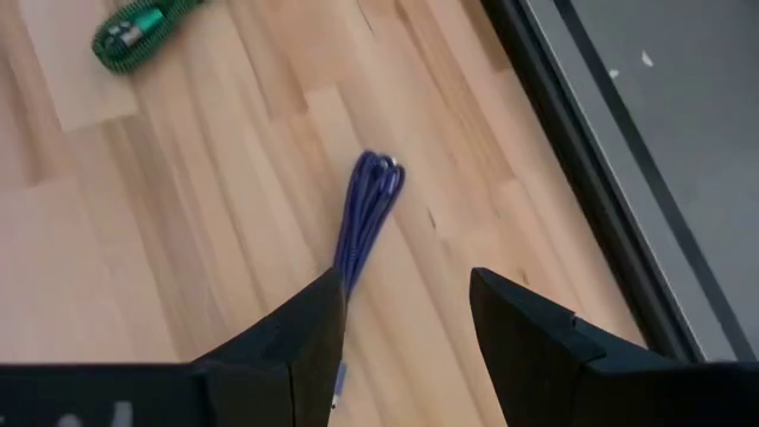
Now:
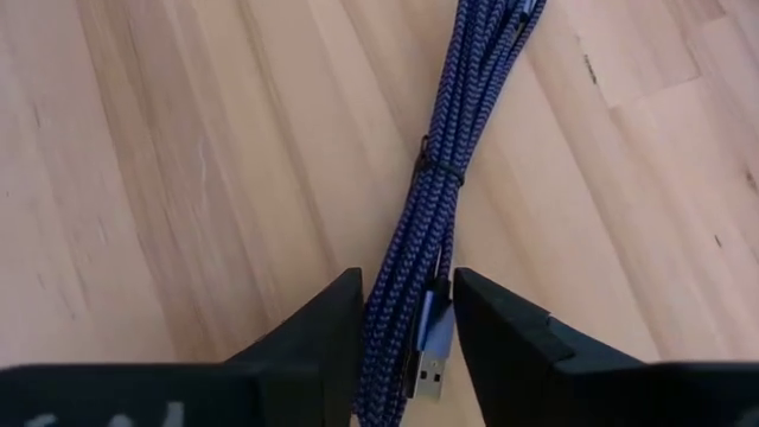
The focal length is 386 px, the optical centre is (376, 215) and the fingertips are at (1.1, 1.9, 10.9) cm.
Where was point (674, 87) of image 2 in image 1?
[482, 226]
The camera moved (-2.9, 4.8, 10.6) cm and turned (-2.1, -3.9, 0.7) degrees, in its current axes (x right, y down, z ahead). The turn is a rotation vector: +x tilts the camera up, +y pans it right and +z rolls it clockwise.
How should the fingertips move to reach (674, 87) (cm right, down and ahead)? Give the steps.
Same point in image 1: (482, 226)
Lens distortion: small
With the camera's turn undone = (482, 226) rotated by (2.1, 3.9, -0.7) degrees = (511, 210)
Parallax in x = 511 - 674 = -163 px
Pixels from centre = 511 - 376 = 135 px
Depth = (focal length * move right - pixels from centre * move ahead) / parallax = (386 * (-2.9) - 135 * 10.6) / (-163) = (-1119.4 - 1431) / (-163) = -2550.4 / (-163) = 15.6 cm
Right of the camera: about 12.2 cm
Down from the camera: about -5.3 cm
Offset = (right, down, depth) - fingertips = (12.2, -5.3, 15.6) - (1.1, 1.9, 10.9) = (11.1, -7.2, 4.7) cm
Between the fingers? no
